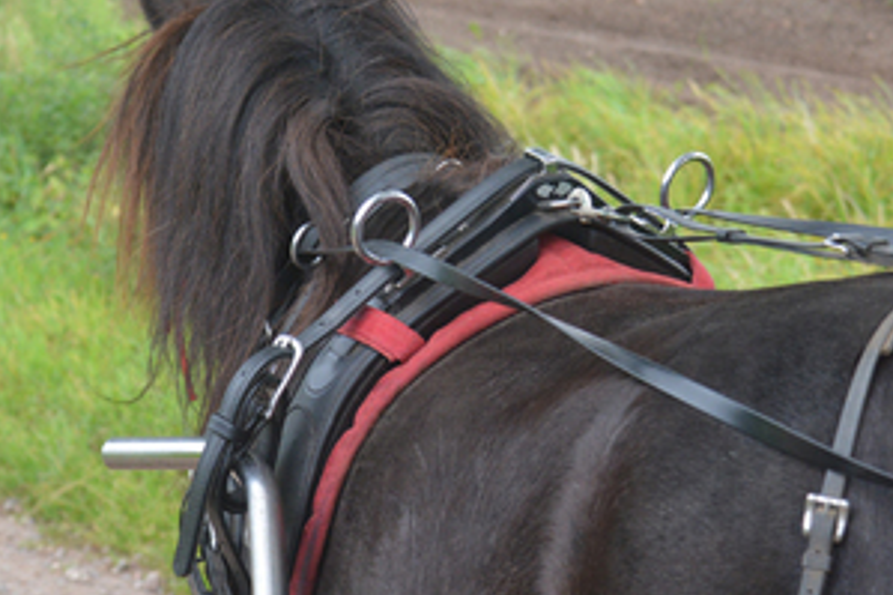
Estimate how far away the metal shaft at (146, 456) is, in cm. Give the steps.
Opposite edges: (100, 454), (202, 454)
Physical size ≈ 15.4 cm
Size in the image = 202 − 100 = 102 px
Focal length ≈ 1380 px
Depth = focal length × physical size / size in the image = 1380 × 15.4 / 102 = 208.4 cm
